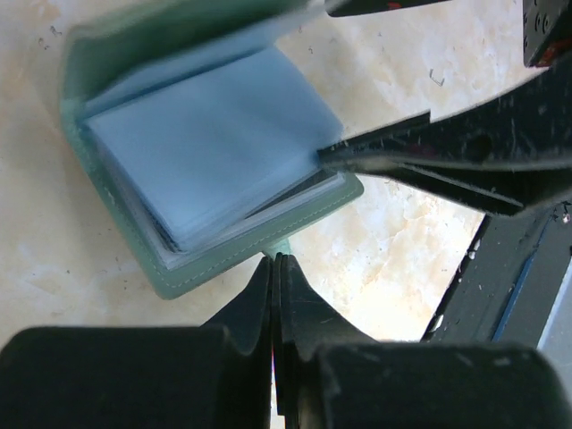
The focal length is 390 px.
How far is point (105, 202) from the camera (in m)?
0.140
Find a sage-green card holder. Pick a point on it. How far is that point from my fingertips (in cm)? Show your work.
Where the fingertips would meet: pixel (279, 265), depth ~ 14.9 cm
Sage-green card holder: pixel (252, 251), depth ~ 14.6 cm
Ahead = object depth - fingertip depth = 14.6 - 14.9 = -0.3 cm
Right of the fingertips ~ -1.0 cm
Down from the fingertips ~ -0.5 cm
Total distance = sqrt(ahead**2 + right**2 + down**2) = sqrt((-0.3)**2 + (-1.0)**2 + (-0.5)**2) = 1.2 cm
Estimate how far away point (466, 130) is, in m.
0.104
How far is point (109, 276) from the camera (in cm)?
16.1
